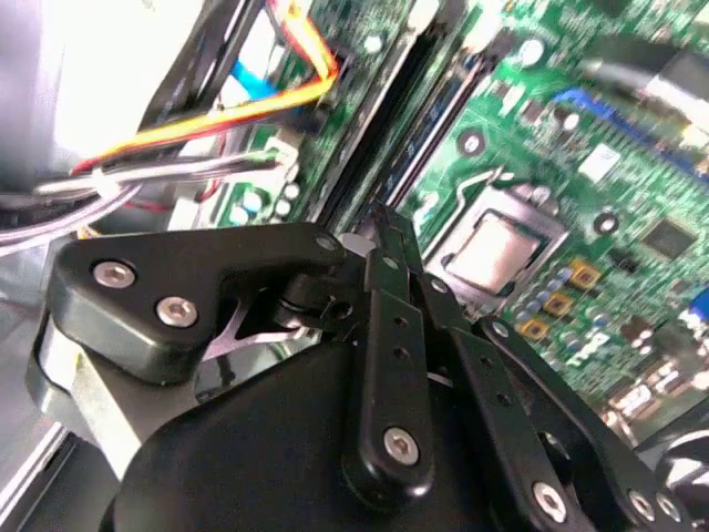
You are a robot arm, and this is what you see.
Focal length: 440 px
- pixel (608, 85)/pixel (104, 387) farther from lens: Pixel (608, 85)
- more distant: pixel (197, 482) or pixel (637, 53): Pixel (637, 53)
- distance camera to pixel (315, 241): 12 cm
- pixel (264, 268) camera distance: 10 cm
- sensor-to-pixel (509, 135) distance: 18 cm
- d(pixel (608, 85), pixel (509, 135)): 5 cm
